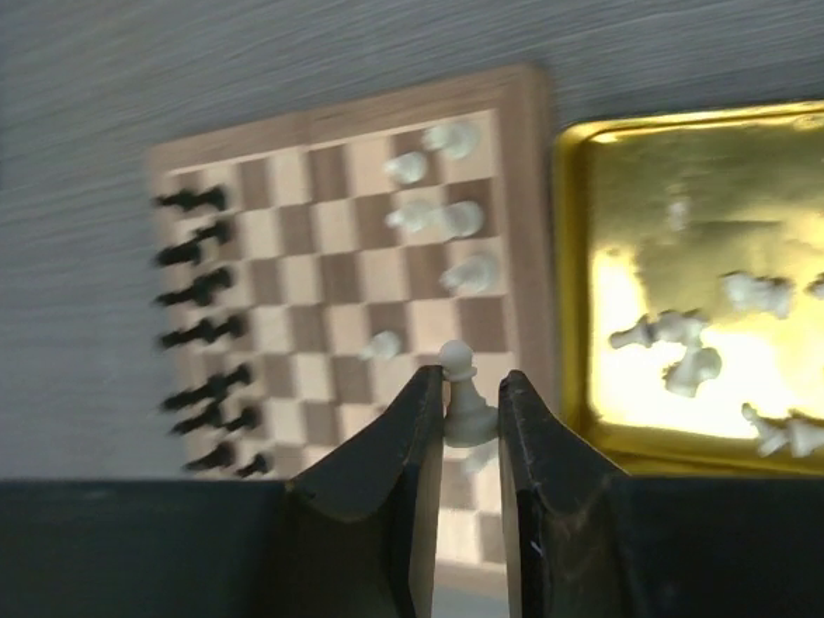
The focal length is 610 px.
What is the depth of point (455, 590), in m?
0.393
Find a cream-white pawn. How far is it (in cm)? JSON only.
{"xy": [449, 138], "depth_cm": 31.7}
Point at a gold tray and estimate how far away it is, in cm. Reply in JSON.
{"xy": [775, 188], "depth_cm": 27.8}
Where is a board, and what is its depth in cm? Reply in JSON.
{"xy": [337, 275], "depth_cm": 36.3}
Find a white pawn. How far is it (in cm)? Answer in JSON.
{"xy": [469, 423], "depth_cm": 14.4}
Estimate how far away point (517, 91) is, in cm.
30.1
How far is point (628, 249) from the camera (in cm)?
31.1
